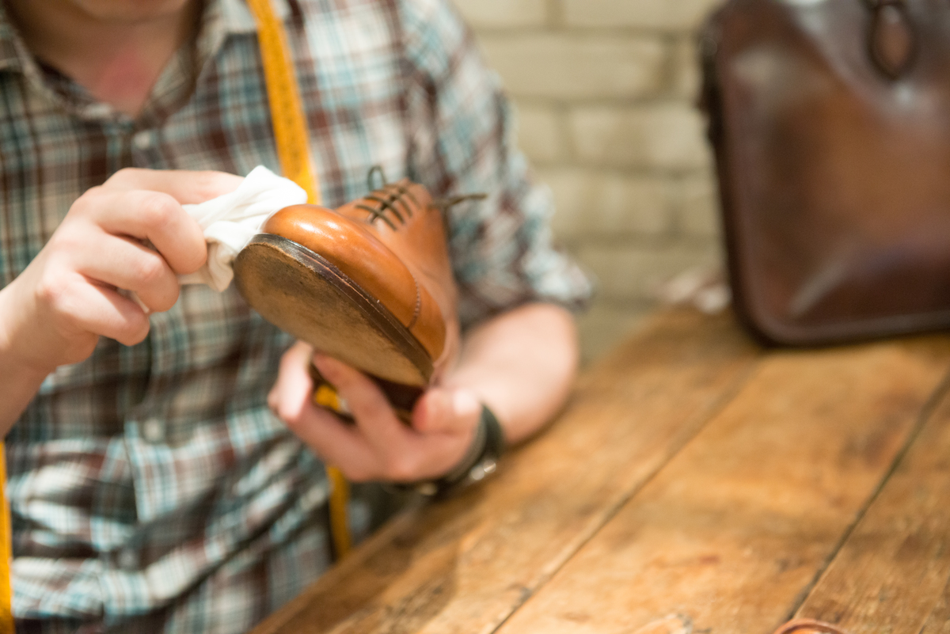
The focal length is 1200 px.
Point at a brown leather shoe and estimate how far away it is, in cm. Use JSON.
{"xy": [360, 282], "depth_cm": 64.8}
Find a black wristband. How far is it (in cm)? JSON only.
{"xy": [471, 461], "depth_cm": 86.6}
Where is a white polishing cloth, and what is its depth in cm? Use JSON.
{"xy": [238, 222], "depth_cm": 67.6}
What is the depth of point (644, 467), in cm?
88.6
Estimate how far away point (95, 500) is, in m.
0.81
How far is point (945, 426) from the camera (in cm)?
88.6
